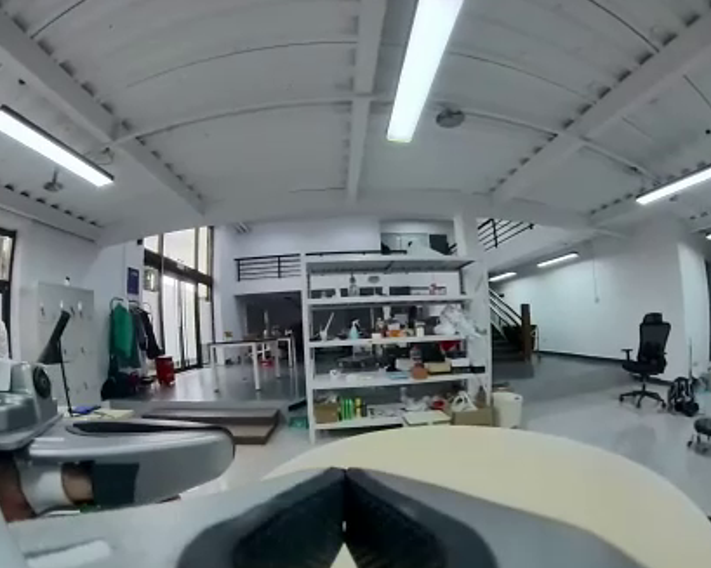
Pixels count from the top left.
<question>Say which is nearer to the lens: pixel (171, 247) or pixel (445, 398).</question>
<answer>Pixel (445, 398) is closer to the camera.</answer>
<question>Out of pixel (230, 296) and pixel (141, 129), which one is the farther away?</question>
<answer>Pixel (230, 296) is further.</answer>
<question>Let me know the depth of pixel (287, 308).</question>
<answer>The depth is 5.53 m.</answer>
<question>I'd like the distance from the camera to pixel (183, 164).</question>
<answer>2.33 m or so.</answer>
